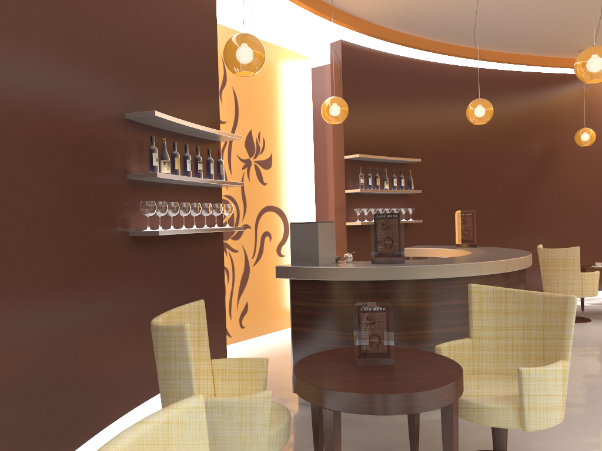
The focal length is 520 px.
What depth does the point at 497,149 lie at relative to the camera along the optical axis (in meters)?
8.41

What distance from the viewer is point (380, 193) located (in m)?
7.25

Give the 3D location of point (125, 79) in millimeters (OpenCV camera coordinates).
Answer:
(-1292, -1076, 3839)

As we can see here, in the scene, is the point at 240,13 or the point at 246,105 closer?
the point at 240,13

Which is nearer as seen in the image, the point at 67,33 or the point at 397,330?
the point at 67,33

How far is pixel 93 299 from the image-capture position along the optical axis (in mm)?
3396

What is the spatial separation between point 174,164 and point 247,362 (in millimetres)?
1928

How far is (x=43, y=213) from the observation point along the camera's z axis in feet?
9.51

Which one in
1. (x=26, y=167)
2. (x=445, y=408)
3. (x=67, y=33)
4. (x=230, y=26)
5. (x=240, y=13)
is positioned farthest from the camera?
(x=230, y=26)

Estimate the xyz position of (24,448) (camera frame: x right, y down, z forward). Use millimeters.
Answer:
(-1418, 1144, 2672)

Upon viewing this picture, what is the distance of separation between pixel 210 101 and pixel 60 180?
2159mm

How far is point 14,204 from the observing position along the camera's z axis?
2650 millimetres

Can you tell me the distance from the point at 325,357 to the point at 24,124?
206 centimetres

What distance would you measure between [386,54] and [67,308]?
579 centimetres

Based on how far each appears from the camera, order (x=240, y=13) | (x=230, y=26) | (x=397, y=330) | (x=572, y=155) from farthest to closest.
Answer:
(x=572, y=155)
(x=230, y=26)
(x=240, y=13)
(x=397, y=330)

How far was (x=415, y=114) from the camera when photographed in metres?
7.69

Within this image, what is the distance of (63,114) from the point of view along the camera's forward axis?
3122 mm

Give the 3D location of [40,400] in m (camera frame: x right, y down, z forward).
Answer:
(-1.41, 0.95, 2.82)

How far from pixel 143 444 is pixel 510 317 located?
8.67 feet

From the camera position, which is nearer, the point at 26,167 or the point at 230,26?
the point at 26,167

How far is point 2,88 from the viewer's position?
2577 mm

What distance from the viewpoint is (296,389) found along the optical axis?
2.61 metres

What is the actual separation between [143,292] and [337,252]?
3391 mm
